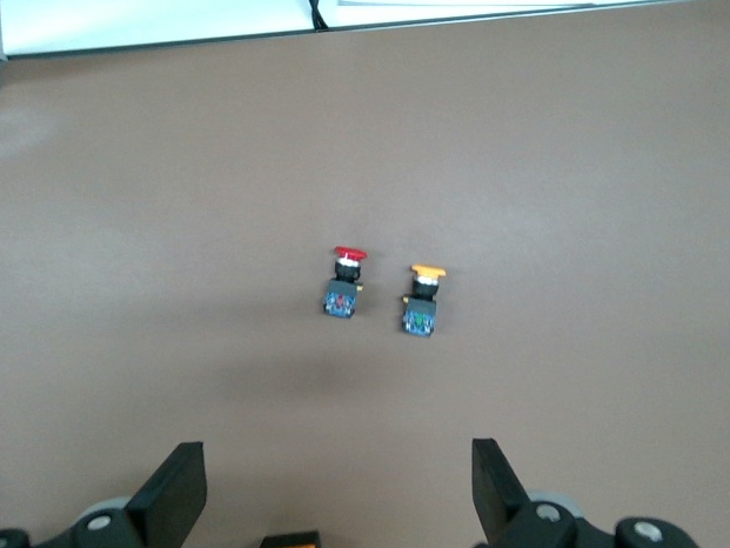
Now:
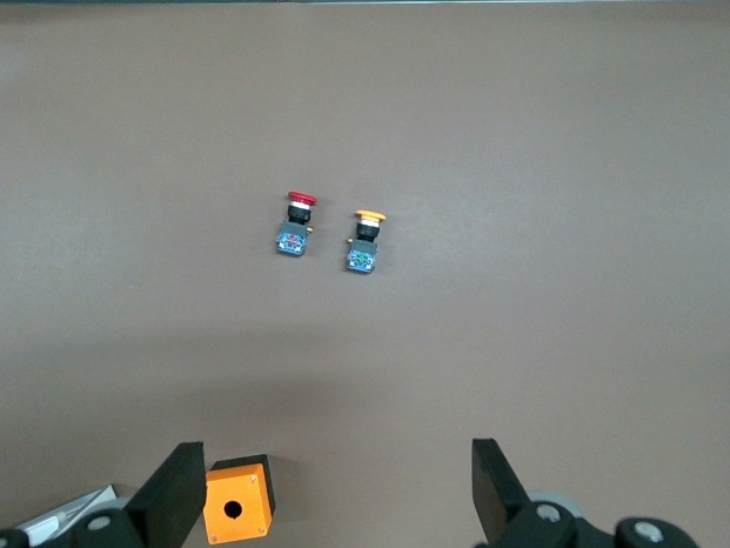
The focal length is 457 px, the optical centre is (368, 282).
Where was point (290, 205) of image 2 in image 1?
[338, 261]
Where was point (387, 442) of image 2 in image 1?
[451, 522]
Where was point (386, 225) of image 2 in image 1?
[446, 279]
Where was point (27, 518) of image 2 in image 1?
out of view
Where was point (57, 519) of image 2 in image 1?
out of view
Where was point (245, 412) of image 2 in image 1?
[294, 485]
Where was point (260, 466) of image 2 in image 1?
[312, 547]
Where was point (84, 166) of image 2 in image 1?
[119, 224]
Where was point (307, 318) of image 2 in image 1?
[359, 384]
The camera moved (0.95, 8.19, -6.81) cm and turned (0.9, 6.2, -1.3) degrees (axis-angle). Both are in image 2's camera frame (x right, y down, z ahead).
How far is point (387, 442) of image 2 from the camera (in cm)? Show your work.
Same point in image 1: (451, 522)
Lens distortion: small
With the camera's turn undone = (451, 522) rotated by (-0.9, -6.2, 1.3) degrees = (396, 529)
Shift in y = 529 - 442 = 87 px
Pixels from centre = 529 - 282 = 247 px
Depth = (focal length * move down - pixels from centre * move ahead) / shift = (457 * 8.19 - 247 * (-6.81)) / 87 = (3742.83 - (-1682.07)) / 87 = 5424.9 / 87 = 62.4 cm
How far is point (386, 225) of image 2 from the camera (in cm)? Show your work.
Same point in image 1: (446, 279)
Lens distortion: small
With the camera's turn undone = (446, 279) rotated by (-0.9, -6.2, 1.3) degrees = (396, 287)
Shift in y = 287 - 225 = 62 px
Pixels from centre = 287 - 282 = 5 px
Depth = (focal length * move down - pixels from centre * move ahead) / shift = (457 * 8.19 - 5 * (-6.81)) / 62 = (3742.83 - (-34.05)) / 62 = 3776.88 / 62 = 60.9 cm
